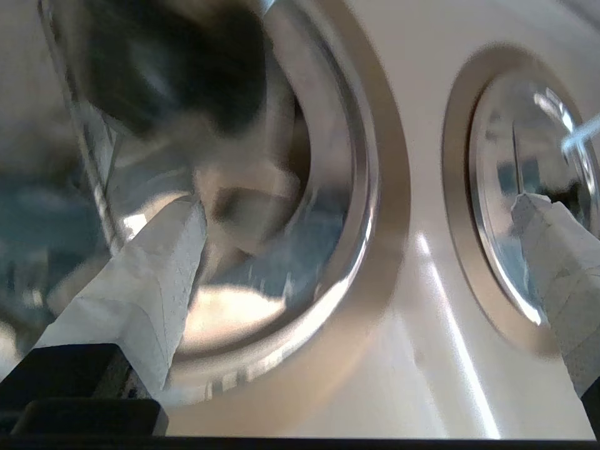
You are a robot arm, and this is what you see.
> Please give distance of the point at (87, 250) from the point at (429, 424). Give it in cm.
23.8
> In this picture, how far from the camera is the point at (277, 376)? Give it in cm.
21.4
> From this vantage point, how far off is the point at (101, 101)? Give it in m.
0.188
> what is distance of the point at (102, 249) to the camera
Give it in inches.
7.1
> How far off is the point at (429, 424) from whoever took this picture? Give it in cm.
27.1
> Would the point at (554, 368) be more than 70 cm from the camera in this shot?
No
